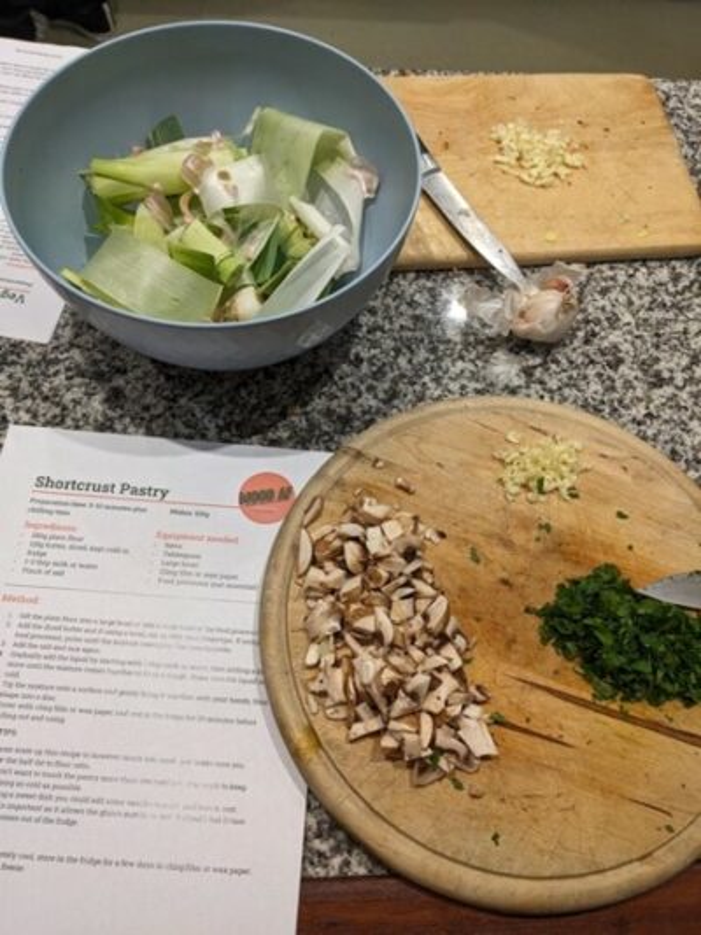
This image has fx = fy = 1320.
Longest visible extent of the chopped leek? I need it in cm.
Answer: 21.9
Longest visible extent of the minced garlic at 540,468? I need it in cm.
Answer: 5.4
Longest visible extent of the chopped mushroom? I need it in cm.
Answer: 18.4
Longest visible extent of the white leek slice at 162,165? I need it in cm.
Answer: 9.9
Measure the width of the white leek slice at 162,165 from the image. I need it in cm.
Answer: 3.2
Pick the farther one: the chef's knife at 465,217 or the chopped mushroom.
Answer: chef's knife
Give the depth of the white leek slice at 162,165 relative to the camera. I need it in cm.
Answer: 89.7
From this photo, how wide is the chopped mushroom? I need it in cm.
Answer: 9.3
